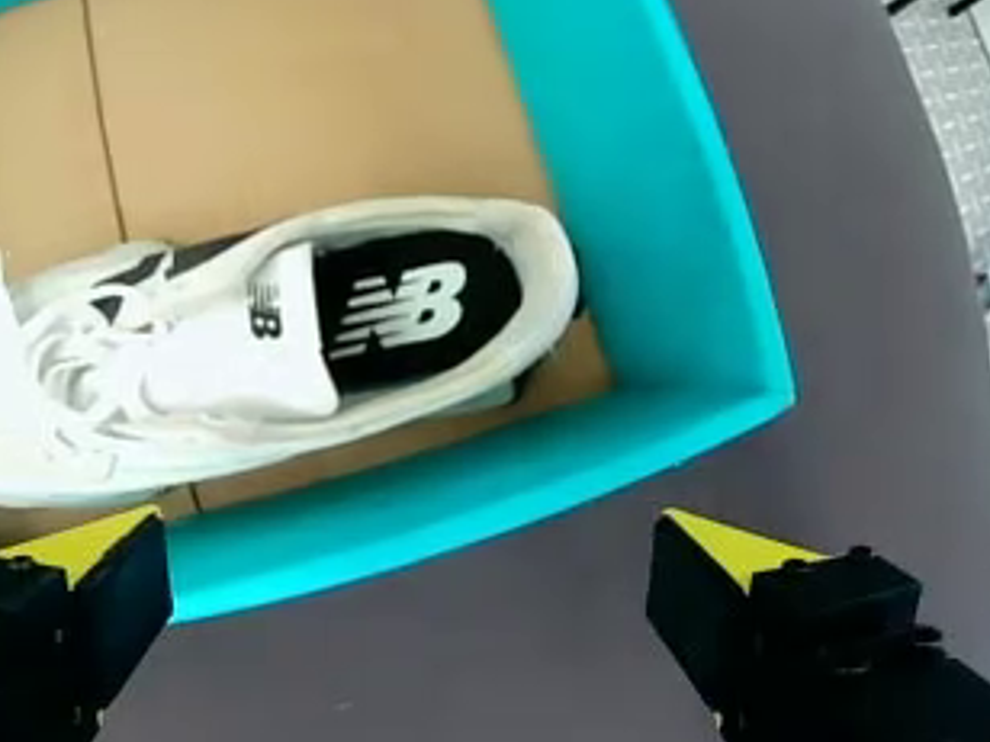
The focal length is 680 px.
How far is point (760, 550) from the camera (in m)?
0.085
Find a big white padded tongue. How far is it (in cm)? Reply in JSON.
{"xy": [249, 351], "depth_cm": 20.3}
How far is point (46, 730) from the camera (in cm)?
6.2
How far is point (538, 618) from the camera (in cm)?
30.8
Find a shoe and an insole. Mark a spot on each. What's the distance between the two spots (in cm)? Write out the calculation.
Shoe: at (149, 367), depth ≈ 21.3 cm
Insole: at (413, 303), depth ≈ 27.2 cm
Difference in the image plane ≈ 9.0 cm
Depth difference = 27.2 - 21.3 = 5.9 cm
Straight-line distance = √(difference in the image plane² + depth difference²) = √(9.0² + 5.9²) = 10.8 cm
